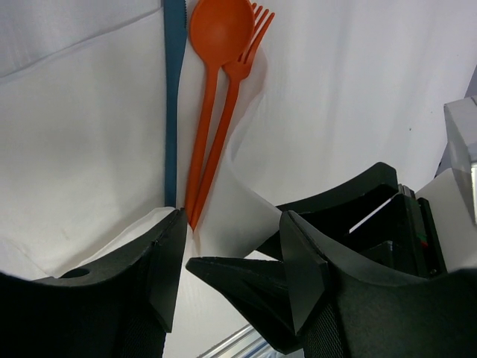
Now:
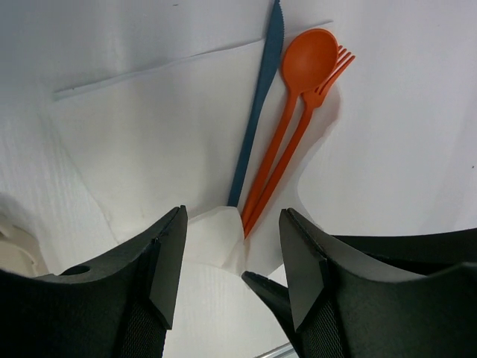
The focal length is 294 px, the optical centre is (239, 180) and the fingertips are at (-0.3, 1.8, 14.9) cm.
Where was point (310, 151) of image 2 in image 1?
[240, 127]
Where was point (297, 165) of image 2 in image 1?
[227, 144]
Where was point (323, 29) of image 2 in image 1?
out of view
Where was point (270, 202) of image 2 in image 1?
[211, 190]
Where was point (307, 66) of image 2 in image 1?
[221, 34]
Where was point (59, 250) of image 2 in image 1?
out of view
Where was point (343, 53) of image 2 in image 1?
[260, 11]
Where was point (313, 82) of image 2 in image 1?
[233, 50]
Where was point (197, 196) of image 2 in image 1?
[126, 201]
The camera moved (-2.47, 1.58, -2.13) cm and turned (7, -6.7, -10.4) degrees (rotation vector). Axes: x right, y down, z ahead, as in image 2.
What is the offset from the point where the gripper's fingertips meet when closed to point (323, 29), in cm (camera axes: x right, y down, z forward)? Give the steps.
Match in image 1: out of view, so can't triangulate
Estimated depth: about 20.3 cm
Right of the camera: about 5.9 cm
Down from the camera: about -10.6 cm
Offset = (right, down, depth) - fingertips = (5.9, -10.6, 20.3) - (-0.3, 1.8, 14.9) = (6.2, -12.4, 5.4) cm
Would the fingertips close on that exact spot? no
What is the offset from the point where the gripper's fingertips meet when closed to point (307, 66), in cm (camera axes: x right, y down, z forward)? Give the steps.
Match in image 1: (221, 34)
Lens distortion: small
With the camera's turn undone = (221, 34) rotated by (-7, 6.7, 10.4) degrees = (278, 78)
Disparity in x = 278 - 307 = -29 px
Pixels from centre = 278 - 239 = 39 px
Depth = (focal length * move right - pixels from centre * move ahead) / disparity = (294 * (-2.47) - 39 * (-2.13)) / (-29) = (-726.18 - (-83.07)) / (-29) = -643.11 / (-29) = 22.2 cm
Right of the camera = (x - centre x) * depth / focal length = (307 - 239) * 22.2 / 294 = 5.1 cm
Down from the camera = (y - centre y) * depth / focal length = (66 - 180) * 22.2 / 294 = -8.6 cm
Offset = (right, down, depth) - fingertips = (5.1, -8.6, 22.2) - (-0.3, 1.8, 14.9) = (5.4, -10.4, 7.3) cm
Would the fingertips close on that exact spot? no
